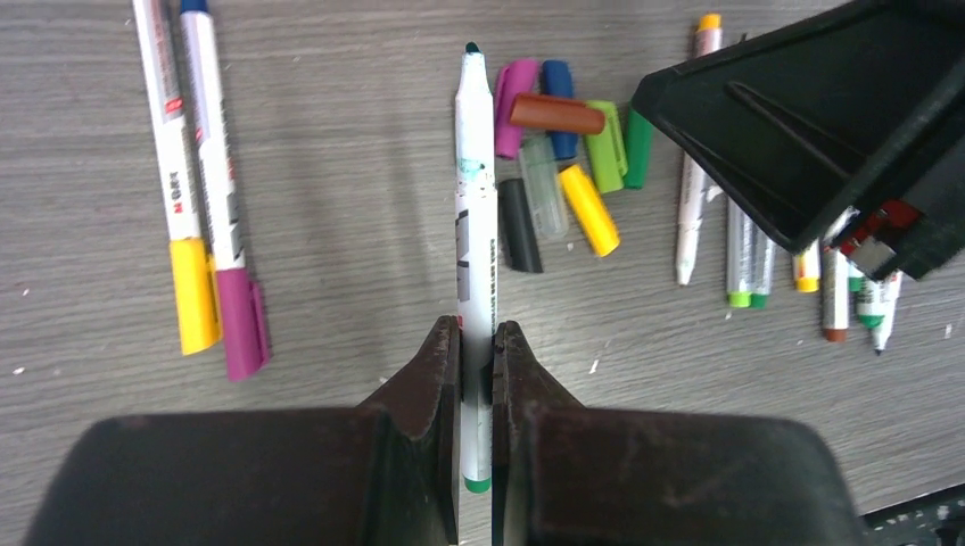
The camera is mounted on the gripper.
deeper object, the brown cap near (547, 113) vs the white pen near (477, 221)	brown cap
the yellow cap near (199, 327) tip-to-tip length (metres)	0.040
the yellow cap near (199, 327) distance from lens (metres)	0.177
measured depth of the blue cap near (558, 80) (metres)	0.209
